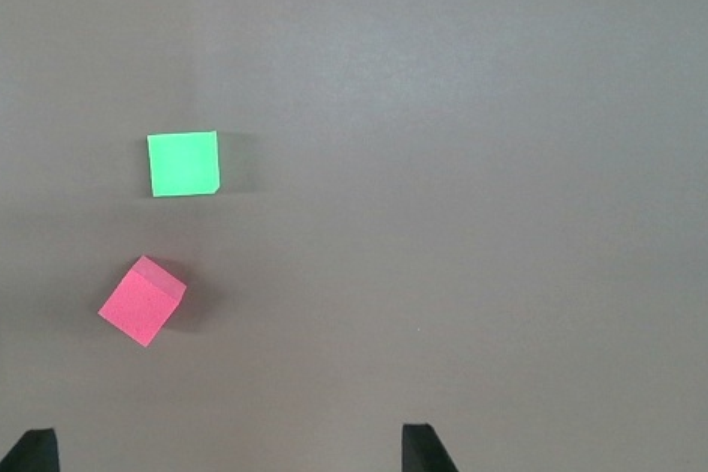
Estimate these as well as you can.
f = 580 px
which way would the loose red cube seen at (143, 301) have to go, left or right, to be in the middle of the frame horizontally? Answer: right
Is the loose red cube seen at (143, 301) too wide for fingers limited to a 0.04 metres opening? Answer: yes
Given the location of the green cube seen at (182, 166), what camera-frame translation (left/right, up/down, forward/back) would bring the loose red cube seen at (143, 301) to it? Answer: 0.042 metres right, 0.134 metres up, 0.020 metres back
